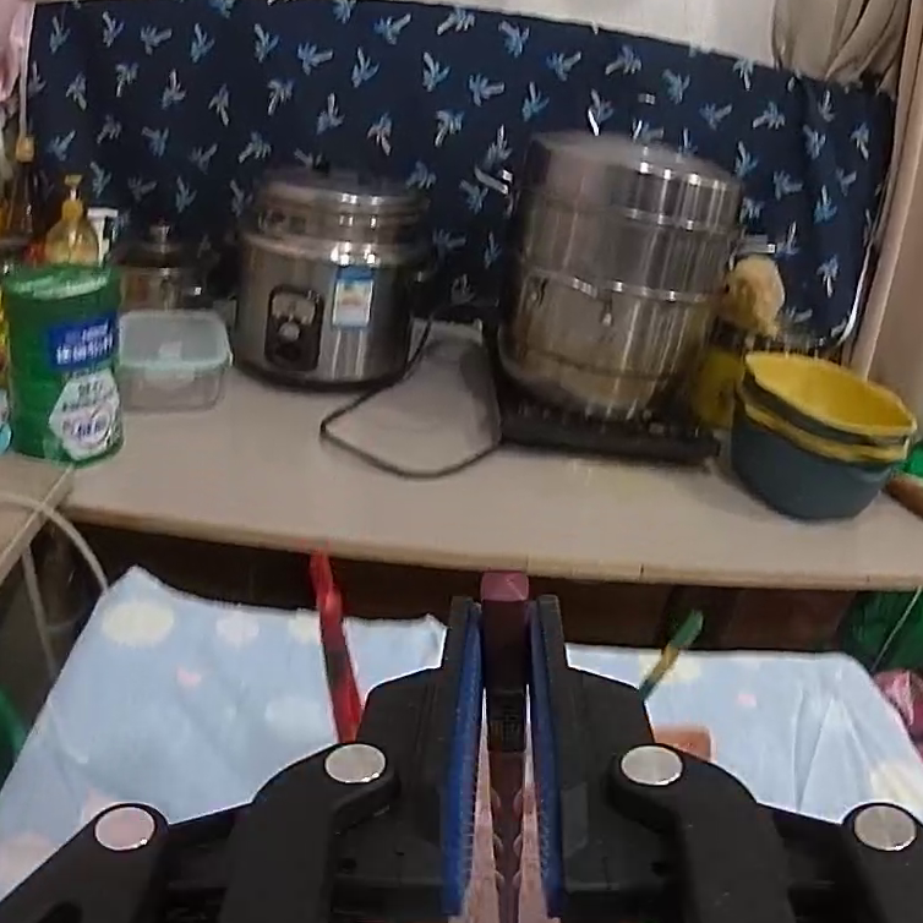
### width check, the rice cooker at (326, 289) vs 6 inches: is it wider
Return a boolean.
True

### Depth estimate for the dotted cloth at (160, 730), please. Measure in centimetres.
~44.0 centimetres

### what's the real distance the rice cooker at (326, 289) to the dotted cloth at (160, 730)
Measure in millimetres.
~572 millimetres

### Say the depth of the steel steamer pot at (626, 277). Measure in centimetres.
~82.7 centimetres

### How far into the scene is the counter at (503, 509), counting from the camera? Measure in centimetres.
~77.4 centimetres

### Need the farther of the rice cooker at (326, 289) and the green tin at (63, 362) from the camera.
The rice cooker

